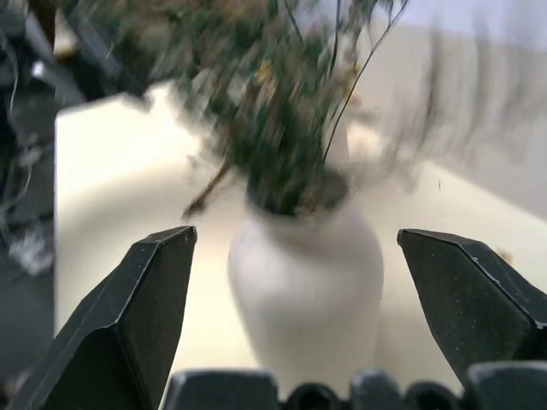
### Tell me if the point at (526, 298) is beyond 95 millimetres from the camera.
no

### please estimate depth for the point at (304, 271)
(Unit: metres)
0.150 metres

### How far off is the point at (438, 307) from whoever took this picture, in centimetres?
8.3 centimetres

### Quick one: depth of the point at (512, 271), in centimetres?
6.8 centimetres

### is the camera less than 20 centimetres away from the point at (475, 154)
no

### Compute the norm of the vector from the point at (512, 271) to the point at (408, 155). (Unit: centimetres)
35.2 centimetres

